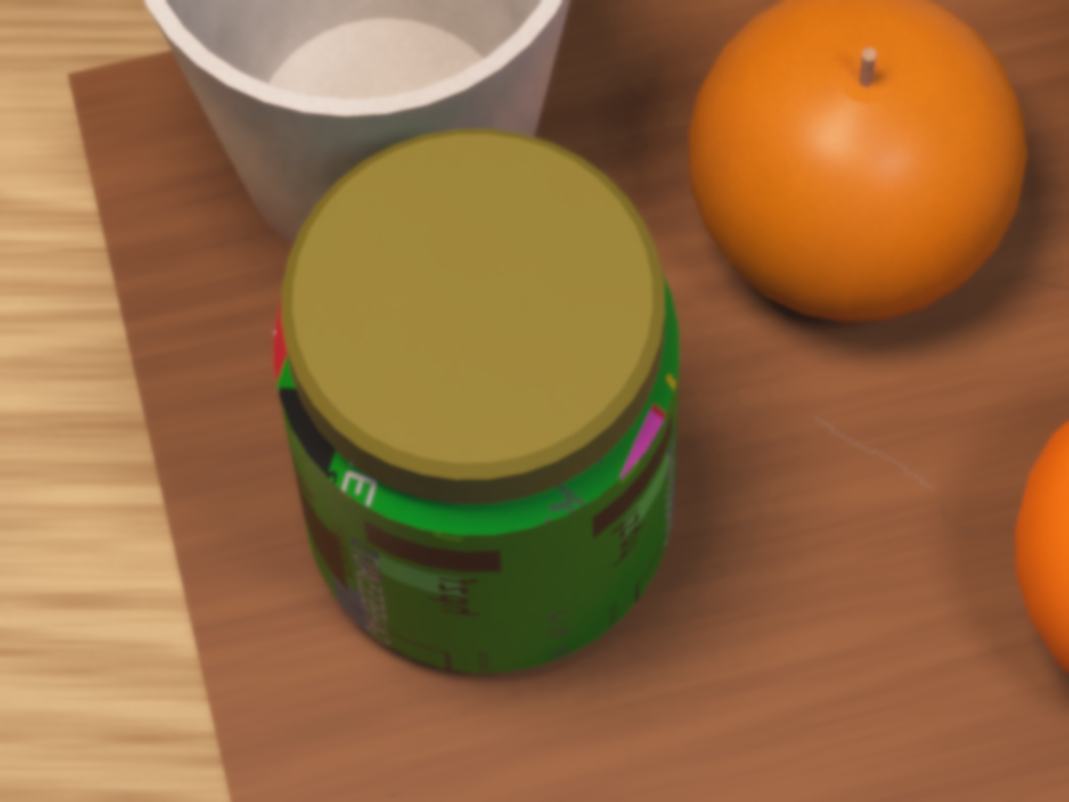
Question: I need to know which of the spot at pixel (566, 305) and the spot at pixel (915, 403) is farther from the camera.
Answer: the spot at pixel (915, 403)

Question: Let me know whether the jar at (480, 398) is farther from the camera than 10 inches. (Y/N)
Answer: Y

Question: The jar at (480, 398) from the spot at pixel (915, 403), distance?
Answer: 5.1 inches

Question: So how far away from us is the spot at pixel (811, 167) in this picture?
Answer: 27.0 inches

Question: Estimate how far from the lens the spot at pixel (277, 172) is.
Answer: 27.2 inches

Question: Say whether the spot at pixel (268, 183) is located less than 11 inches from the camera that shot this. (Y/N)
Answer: N

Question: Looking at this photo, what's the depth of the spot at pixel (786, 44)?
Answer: 27.3 inches

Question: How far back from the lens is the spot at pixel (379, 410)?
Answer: 24.5 inches

